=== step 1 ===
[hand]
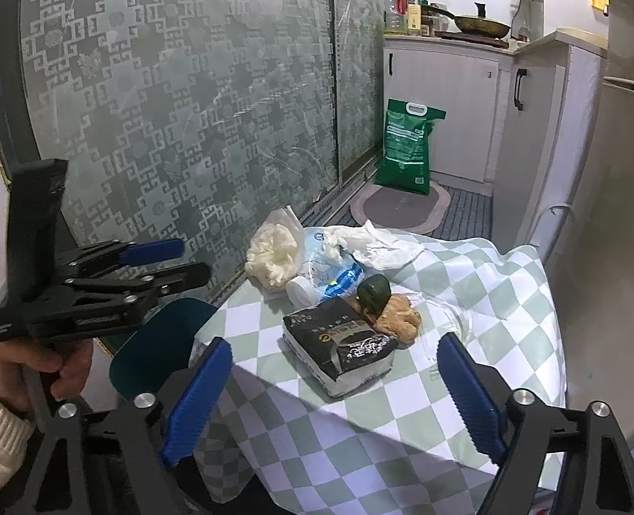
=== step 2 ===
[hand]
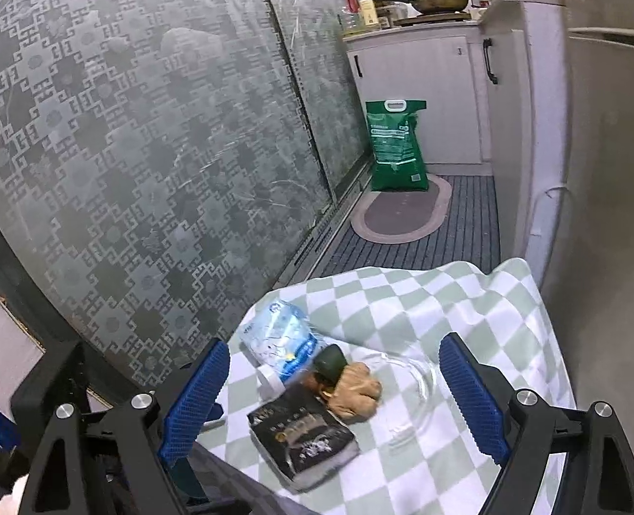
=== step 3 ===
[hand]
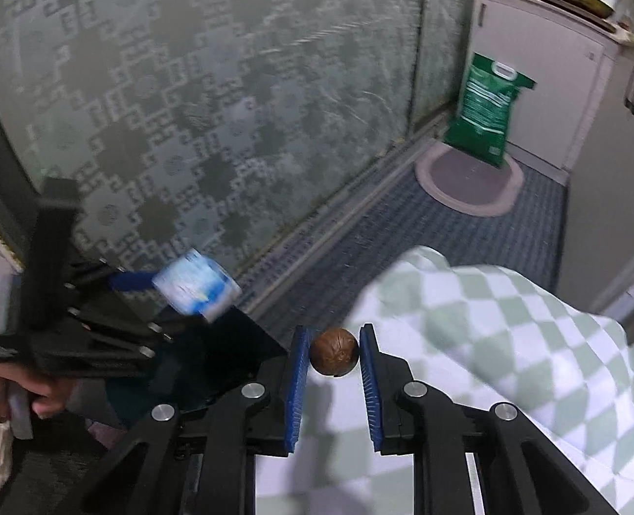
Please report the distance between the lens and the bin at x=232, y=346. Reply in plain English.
About 513 mm from the camera.
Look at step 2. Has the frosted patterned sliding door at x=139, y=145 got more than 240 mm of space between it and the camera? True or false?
True.
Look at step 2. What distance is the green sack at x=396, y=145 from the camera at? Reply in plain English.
Approximately 1217 mm.
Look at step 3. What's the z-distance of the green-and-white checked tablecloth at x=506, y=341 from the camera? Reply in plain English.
153 mm from the camera.
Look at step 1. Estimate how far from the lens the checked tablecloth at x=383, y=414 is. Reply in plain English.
It's about 167 mm away.
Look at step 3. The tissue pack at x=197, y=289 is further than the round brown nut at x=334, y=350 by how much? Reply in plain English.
by 125 mm
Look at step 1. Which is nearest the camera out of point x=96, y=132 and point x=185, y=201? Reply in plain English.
Point x=96, y=132, it seems.
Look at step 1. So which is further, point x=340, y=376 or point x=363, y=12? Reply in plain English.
Farther: point x=363, y=12
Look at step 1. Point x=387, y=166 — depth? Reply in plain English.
Roughly 1324 mm from the viewpoint.
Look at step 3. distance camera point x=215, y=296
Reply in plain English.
235 mm from the camera.
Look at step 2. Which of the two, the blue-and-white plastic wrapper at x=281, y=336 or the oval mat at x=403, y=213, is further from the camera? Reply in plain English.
The oval mat is farther.
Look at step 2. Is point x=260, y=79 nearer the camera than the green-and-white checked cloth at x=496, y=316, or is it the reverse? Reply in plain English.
That would be the green-and-white checked cloth at x=496, y=316.
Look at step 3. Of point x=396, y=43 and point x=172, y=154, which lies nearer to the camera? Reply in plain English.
Point x=172, y=154 is in front.
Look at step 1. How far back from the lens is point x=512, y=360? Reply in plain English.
About 186 mm from the camera.
